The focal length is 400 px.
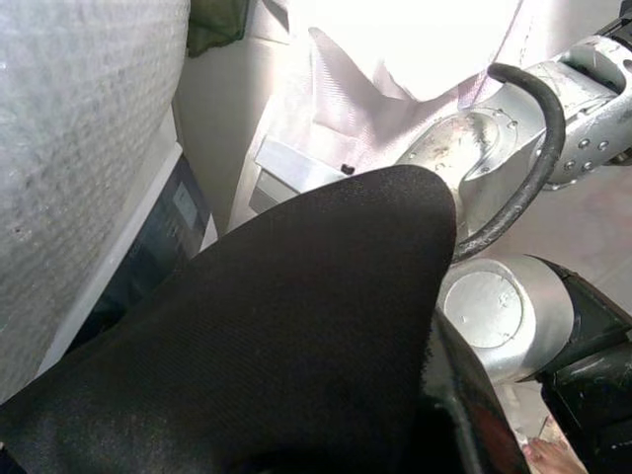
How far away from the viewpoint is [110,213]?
0.207 metres

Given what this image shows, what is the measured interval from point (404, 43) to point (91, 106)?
0.227 meters

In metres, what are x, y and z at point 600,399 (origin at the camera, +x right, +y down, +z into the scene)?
(0.168, 0.098, 0.238)

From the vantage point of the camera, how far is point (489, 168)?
0.171m

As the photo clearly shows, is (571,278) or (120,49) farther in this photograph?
(571,278)

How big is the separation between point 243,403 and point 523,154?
0.519ft

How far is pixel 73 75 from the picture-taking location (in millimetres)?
141

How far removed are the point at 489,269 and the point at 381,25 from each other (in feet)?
0.642

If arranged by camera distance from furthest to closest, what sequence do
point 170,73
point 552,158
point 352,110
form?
point 352,110 → point 170,73 → point 552,158

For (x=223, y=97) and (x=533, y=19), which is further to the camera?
(x=223, y=97)

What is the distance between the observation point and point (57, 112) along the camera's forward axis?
14.0 centimetres

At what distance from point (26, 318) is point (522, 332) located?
0.275 metres

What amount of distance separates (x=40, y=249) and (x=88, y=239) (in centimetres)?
3.3

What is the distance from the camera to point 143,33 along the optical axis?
178mm

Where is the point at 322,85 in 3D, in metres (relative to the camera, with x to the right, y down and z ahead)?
(0.002, -0.144, 0.383)

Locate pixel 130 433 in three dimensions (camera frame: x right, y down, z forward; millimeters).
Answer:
(-29, 30, 61)

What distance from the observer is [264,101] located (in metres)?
0.424

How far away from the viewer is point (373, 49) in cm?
31.2

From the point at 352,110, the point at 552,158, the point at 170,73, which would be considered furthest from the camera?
the point at 352,110

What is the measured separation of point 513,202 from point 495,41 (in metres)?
0.217

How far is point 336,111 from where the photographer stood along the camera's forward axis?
39.7cm

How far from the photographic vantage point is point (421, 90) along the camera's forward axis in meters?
0.310

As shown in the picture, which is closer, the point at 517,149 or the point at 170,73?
the point at 517,149
